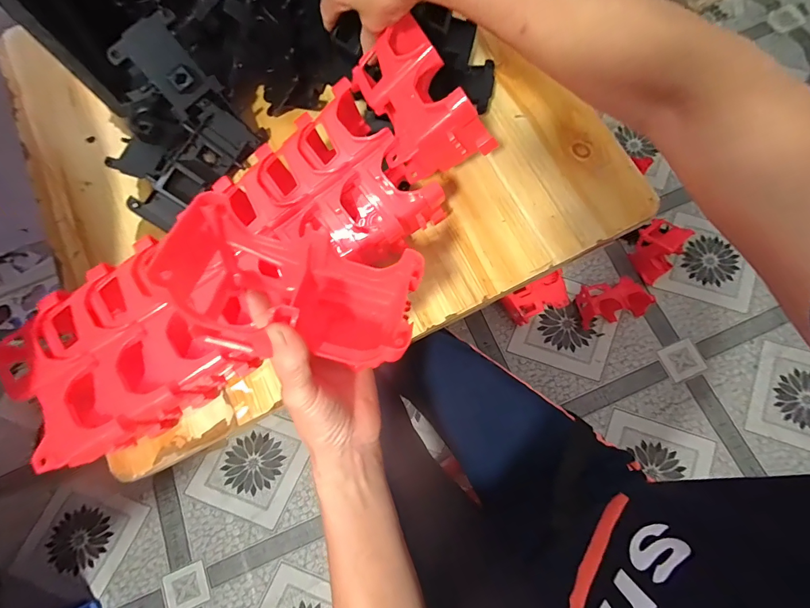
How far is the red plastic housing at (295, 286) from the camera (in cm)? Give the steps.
Endpoints: (153, 255), (412, 331)
Real size ~ 19.3 cm
Apparent size = sqrt((412 - 153)**2 + (331 - 255)**2) = 270 px
Focal length ~ 390 px
Depth = focal length * real size / apparent size = 390 * 19.3 / 270 = 27.9 cm
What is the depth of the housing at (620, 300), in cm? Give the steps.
Endpoints: (578, 312), (651, 294)
Real size ~ 17.8 cm
Apparent size = sqrt((651 - 578)**2 + (312 - 294)**2) = 75 px
Depth = focal length * real size / apparent size = 390 * 17.8 / 75 = 92.6 cm
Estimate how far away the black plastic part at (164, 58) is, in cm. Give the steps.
Endpoints: (121, 36), (186, 118)
Real size ~ 10.7 cm
Apparent size = sqrt((186 - 121)**2 + (118 - 36)**2) = 105 px
Depth = focal length * real size / apparent size = 390 * 10.7 / 105 = 39.7 cm
